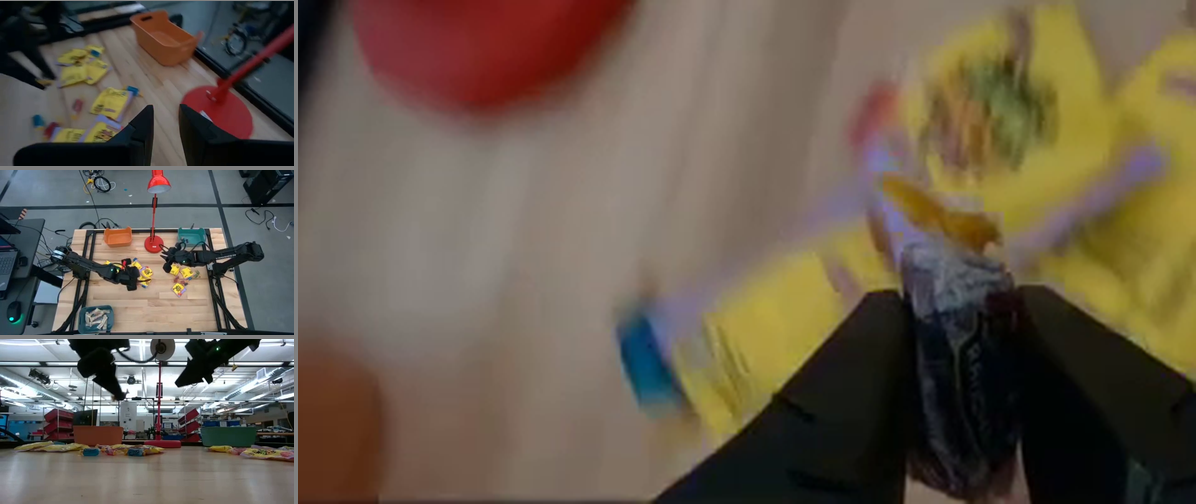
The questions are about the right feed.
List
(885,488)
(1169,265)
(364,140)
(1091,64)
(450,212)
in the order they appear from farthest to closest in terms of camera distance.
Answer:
(364,140)
(450,212)
(1091,64)
(1169,265)
(885,488)

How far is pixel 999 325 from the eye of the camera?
0.314 ft

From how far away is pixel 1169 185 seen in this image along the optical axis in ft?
0.65

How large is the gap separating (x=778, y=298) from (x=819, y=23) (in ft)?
0.32

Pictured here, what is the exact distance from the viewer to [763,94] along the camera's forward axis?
0.28 meters

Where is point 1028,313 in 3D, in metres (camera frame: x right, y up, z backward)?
(0.033, -0.007, -0.093)

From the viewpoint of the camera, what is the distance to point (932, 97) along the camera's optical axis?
0.24 meters

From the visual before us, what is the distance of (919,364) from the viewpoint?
9.7 centimetres

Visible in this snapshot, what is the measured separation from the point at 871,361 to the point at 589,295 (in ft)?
0.76

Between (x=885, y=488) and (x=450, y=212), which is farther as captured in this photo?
(x=450, y=212)

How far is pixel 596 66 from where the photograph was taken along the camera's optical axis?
325 millimetres

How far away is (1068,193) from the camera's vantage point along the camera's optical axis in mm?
207

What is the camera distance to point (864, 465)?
6.3 centimetres

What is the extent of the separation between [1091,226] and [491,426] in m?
0.22

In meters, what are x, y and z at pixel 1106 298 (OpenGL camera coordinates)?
(0.094, -0.013, -0.204)

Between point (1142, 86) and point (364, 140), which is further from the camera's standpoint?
point (364, 140)

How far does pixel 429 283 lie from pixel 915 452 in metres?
0.29

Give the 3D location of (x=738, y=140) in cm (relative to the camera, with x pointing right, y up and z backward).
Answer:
(-0.2, 3.9, -28.4)

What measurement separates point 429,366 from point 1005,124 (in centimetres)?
23.8

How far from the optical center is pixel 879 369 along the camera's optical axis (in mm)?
80

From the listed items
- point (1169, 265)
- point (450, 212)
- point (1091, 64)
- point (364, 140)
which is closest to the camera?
point (1169, 265)

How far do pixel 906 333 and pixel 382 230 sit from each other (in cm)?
32.3

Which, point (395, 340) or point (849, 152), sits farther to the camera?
point (395, 340)
